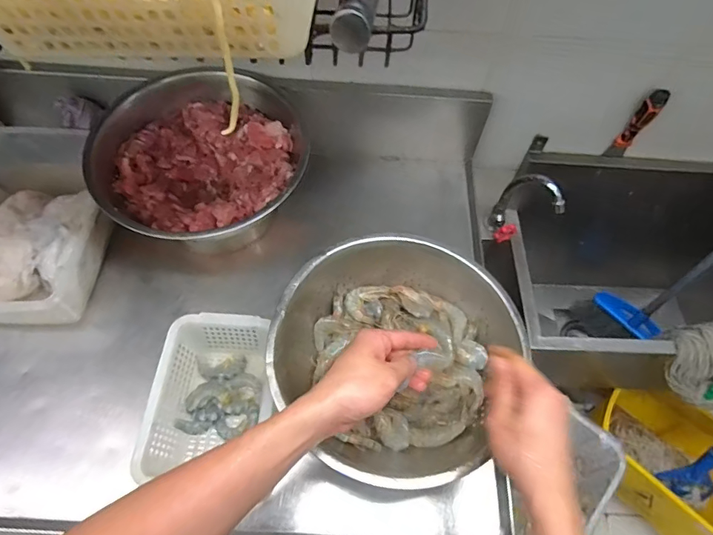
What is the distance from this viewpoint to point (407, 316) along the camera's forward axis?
674mm

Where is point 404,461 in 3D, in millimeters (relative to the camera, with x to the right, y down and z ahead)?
(64, 258, 603)

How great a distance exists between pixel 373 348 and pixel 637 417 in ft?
4.405

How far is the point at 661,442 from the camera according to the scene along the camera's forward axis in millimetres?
1330

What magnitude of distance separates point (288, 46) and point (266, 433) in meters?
0.320

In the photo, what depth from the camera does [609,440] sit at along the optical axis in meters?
1.009

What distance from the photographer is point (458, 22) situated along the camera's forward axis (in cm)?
69.0

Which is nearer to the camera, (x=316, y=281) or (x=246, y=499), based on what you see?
(x=246, y=499)

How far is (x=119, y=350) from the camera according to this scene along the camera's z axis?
2.368 feet

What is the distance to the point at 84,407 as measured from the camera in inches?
26.24

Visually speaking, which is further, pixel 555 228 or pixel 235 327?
pixel 555 228

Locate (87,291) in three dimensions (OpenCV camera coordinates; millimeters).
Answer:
(-438, 39, 738)

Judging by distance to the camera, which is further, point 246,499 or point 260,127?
point 260,127

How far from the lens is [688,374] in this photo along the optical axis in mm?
889

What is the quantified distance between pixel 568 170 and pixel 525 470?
76.3 cm

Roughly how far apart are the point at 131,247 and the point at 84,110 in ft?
0.864

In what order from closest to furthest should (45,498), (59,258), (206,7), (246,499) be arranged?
(206,7) → (246,499) → (45,498) → (59,258)

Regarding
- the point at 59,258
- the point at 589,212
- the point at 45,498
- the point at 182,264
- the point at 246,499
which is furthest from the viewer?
the point at 589,212

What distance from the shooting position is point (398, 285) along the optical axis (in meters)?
0.704

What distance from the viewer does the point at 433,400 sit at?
0.611 meters

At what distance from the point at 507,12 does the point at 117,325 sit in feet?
2.596

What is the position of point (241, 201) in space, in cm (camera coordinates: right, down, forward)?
(-17.5, -10.2, 69.3)

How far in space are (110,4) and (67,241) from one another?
1.687 feet
